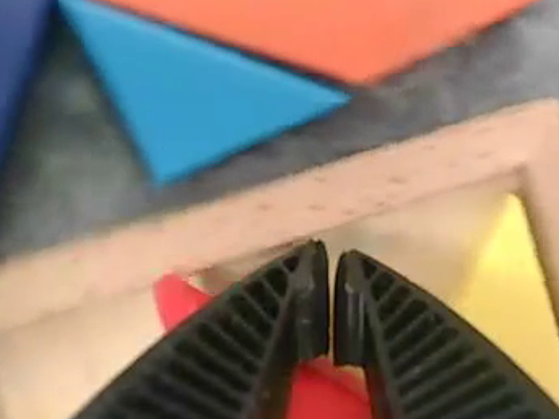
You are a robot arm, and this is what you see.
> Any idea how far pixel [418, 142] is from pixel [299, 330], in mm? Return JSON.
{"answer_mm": 40}
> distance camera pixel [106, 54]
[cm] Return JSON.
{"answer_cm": 12.7}
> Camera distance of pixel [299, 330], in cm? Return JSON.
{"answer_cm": 11.8}
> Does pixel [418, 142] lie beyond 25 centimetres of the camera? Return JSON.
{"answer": false}
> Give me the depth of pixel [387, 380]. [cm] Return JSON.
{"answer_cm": 9.9}
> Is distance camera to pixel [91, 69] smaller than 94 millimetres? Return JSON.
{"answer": false}
